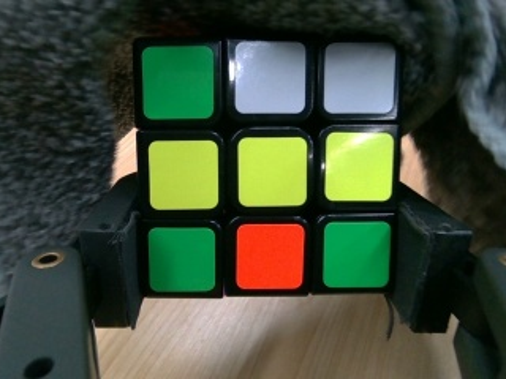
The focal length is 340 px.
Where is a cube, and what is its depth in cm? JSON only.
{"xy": [266, 255], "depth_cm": 8.7}
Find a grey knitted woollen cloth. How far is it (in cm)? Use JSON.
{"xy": [15, 63], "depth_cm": 7.9}
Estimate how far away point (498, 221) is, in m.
0.095
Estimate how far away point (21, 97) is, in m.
0.084
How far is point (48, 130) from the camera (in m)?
0.091
